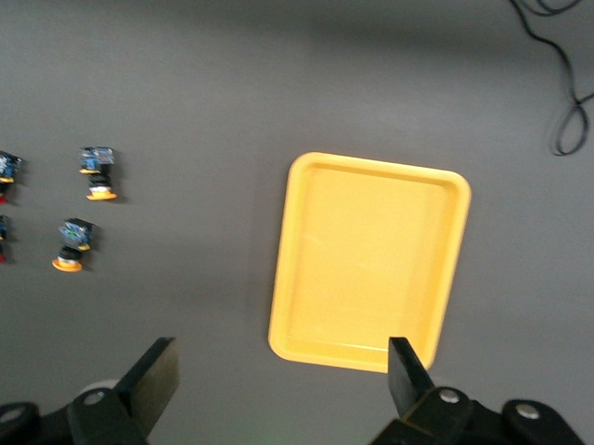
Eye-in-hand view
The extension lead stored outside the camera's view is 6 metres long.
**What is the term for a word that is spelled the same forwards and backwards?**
Such a word is called a palindrome.

**For this image, determine the depth of the yellow-capped buttons located at column 69, row 265. Answer in a sentence.**
I'd say 56.4 centimeters.

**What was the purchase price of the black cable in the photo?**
The photo does not show what the cable cost, so its price cannot be determined.

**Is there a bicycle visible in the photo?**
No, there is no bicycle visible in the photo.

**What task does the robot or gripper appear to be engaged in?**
Possibly sorting small parts into a container

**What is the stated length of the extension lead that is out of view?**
6 metres

